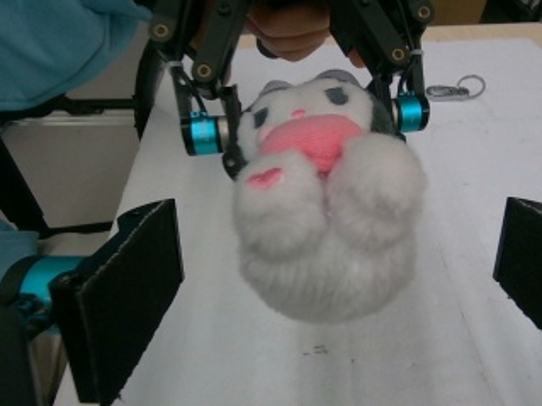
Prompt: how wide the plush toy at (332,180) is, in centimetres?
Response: 4.2 cm

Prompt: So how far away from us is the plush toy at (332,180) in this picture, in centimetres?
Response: 8.9 cm

